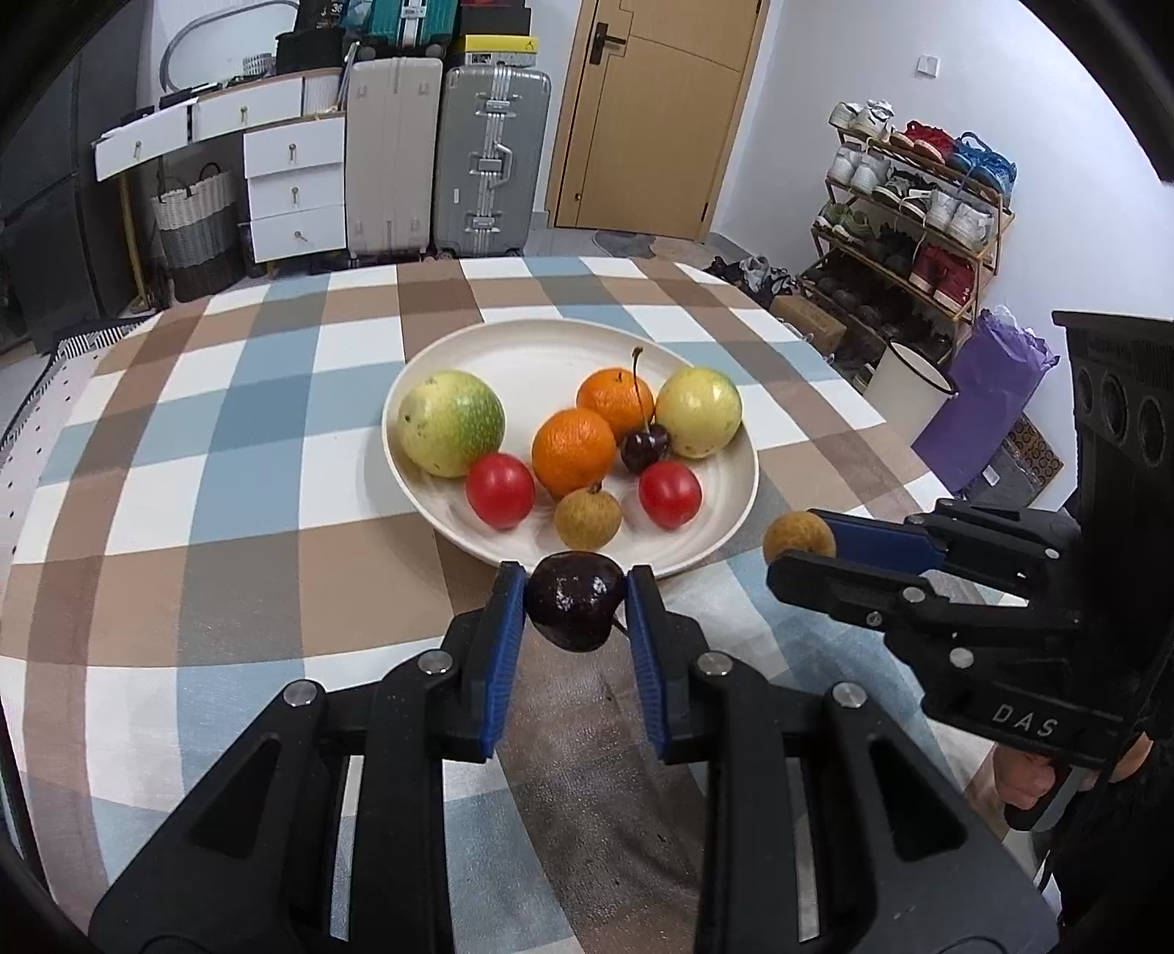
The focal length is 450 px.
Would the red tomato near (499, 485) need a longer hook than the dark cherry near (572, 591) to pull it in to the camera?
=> Yes.
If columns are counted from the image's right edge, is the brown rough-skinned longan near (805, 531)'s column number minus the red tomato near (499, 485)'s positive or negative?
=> Negative.
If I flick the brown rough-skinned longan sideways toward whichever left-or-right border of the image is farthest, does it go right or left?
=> Left.
